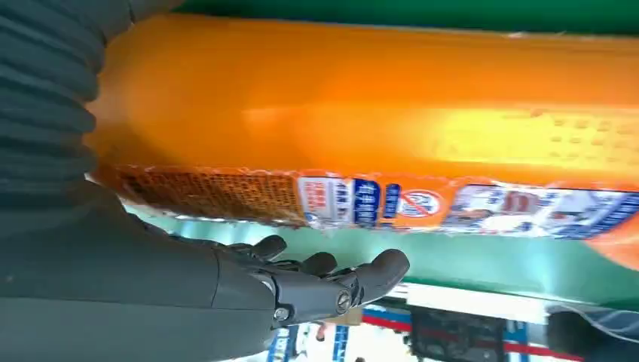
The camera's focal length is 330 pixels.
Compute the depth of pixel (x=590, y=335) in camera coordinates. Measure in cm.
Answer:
roughly 75.3 centimetres
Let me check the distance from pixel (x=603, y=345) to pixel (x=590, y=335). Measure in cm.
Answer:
roughly 3.7 centimetres
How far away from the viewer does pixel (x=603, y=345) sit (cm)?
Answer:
roughly 71.6 centimetres
